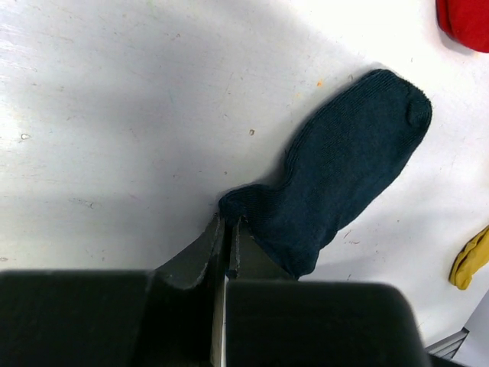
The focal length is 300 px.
Prompt: How far forward is the red sock at (x=462, y=18), measured from the fingertips along where the gripper points in cm? Reply in plain English.
Response: Approx. 9.8 cm.

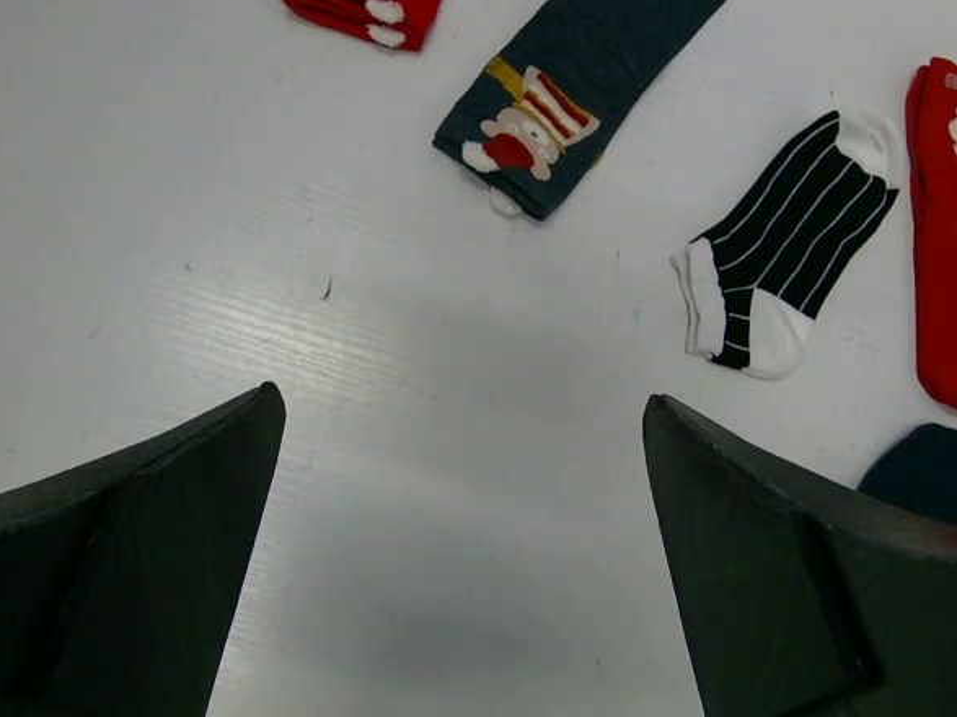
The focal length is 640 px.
Prompt: How far forward is the navy patch sock at (x=943, y=473), measured from the fingertips along where the gripper points in cm? Reply in plain English.
Response: Approx. 10.0 cm.

